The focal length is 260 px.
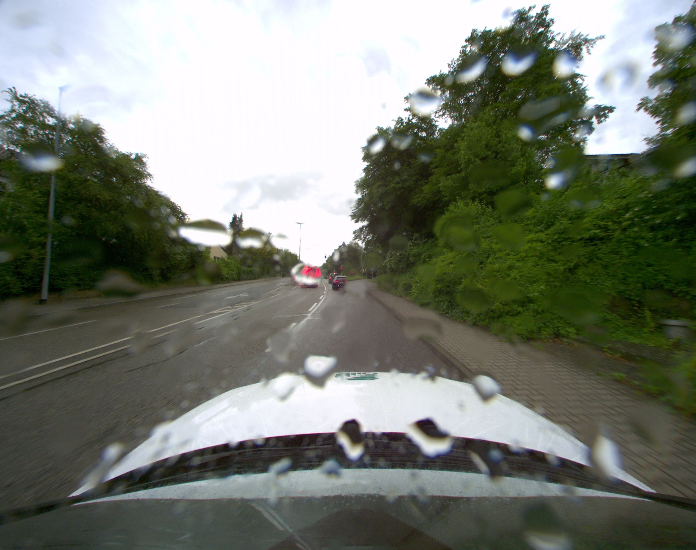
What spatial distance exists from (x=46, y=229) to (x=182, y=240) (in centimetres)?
1264

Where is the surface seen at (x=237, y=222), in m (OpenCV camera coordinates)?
(-27.25, -11.85, 61.72)

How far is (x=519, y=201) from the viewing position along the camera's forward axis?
32.1ft

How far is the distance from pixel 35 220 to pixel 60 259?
7.00 feet

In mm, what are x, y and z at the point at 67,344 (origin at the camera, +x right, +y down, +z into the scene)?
(-6573, 1607, 6006)

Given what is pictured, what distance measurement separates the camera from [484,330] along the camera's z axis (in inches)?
256

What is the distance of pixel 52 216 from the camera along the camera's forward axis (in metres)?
13.6

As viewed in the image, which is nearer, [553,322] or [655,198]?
[553,322]

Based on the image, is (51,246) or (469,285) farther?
(51,246)

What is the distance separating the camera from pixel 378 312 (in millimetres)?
10871

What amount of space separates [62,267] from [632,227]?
21605mm

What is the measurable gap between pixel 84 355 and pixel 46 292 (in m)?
11.4

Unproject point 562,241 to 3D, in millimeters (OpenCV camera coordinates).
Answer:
(5907, -886, 7334)

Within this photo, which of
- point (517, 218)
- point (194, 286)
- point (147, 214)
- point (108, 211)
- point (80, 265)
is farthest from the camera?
point (194, 286)

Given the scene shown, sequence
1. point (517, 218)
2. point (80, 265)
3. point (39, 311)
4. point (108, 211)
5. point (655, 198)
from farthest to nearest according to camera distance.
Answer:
1. point (108, 211)
2. point (80, 265)
3. point (39, 311)
4. point (517, 218)
5. point (655, 198)

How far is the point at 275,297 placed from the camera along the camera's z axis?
56.4ft

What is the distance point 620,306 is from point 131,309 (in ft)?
55.9

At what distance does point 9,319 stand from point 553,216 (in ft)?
60.9

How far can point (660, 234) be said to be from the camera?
611 centimetres

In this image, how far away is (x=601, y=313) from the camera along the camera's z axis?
575cm

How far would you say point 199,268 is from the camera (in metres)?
27.3

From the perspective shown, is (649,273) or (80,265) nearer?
(649,273)

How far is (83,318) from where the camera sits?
9.47 meters
